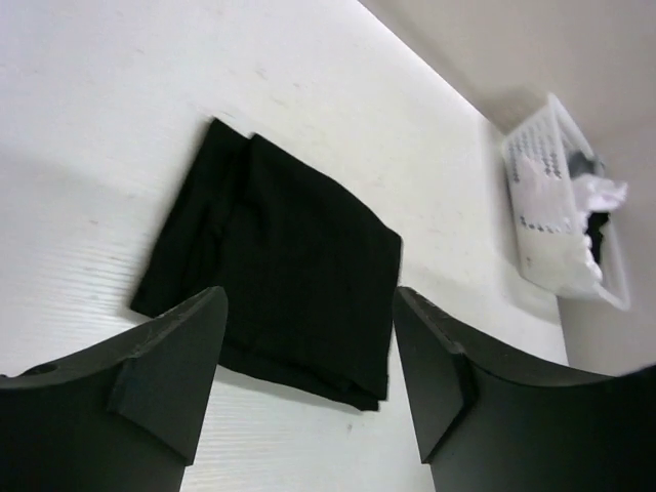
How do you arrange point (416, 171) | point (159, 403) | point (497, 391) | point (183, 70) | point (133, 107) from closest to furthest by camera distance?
point (497, 391), point (159, 403), point (133, 107), point (183, 70), point (416, 171)

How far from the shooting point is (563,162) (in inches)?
24.31

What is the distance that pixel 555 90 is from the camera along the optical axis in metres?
0.692

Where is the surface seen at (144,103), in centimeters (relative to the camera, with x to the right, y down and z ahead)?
(-12.5, -10.5, 28.1)

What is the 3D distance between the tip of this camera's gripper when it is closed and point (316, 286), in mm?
169

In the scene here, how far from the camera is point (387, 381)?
0.347 metres

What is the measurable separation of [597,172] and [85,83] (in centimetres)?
87.5

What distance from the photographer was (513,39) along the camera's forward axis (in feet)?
1.960

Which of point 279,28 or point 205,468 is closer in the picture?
point 205,468

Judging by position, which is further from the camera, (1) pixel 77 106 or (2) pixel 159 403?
(1) pixel 77 106

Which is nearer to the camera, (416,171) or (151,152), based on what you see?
(151,152)

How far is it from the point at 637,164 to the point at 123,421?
95.8cm

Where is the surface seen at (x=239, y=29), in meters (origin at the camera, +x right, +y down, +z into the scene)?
(-0.074, -0.202, 0.360)

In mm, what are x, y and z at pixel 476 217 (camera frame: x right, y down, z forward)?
(233, -51, 597)

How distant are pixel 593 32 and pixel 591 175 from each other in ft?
0.946

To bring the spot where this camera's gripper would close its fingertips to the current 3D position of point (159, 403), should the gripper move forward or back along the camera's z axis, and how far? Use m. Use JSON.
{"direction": "back", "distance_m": 0.059}

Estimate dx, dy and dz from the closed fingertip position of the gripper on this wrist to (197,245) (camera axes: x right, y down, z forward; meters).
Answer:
(-0.078, -0.021, 0.118)

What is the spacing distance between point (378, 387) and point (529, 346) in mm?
392

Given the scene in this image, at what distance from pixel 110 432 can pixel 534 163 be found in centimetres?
73.9

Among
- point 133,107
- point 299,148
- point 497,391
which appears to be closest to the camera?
point 497,391

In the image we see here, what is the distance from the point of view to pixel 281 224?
304mm

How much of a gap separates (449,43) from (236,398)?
23.48 inches

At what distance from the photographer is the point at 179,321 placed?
0.350 ft

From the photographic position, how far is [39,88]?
238mm

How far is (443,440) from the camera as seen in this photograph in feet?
0.296

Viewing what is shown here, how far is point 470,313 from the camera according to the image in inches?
20.33

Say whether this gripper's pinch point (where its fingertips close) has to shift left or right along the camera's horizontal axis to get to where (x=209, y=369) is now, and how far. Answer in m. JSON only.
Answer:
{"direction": "left", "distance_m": 0.032}
